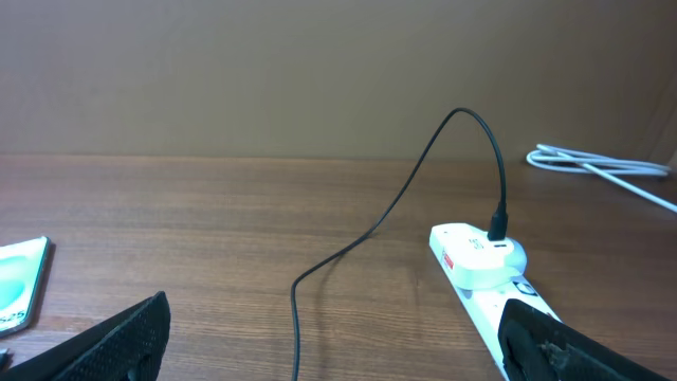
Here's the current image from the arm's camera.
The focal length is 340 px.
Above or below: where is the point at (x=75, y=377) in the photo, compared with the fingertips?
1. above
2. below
2
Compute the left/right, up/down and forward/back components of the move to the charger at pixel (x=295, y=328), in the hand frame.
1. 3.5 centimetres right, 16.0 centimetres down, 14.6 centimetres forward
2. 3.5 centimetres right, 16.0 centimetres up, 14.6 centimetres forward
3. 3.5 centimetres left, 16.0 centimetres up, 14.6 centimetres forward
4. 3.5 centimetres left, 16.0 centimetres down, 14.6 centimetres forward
4
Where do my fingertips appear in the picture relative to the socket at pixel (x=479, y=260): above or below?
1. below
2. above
1
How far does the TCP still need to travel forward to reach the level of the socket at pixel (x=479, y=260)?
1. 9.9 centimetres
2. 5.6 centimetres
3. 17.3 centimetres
3
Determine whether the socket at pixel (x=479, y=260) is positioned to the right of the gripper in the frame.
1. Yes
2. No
1
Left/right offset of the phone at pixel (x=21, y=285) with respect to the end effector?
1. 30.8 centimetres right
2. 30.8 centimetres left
2
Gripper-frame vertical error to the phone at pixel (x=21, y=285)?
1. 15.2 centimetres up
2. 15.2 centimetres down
2
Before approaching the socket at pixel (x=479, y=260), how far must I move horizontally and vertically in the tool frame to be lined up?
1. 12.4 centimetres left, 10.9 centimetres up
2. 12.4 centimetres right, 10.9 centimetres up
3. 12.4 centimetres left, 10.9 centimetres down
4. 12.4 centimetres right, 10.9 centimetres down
4
